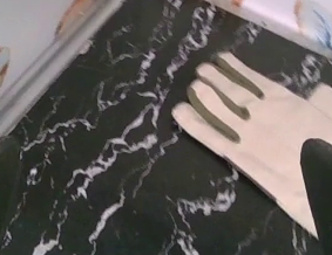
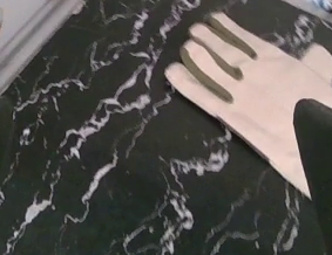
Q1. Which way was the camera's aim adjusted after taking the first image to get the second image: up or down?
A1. down

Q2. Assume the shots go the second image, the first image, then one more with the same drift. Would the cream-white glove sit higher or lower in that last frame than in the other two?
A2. lower

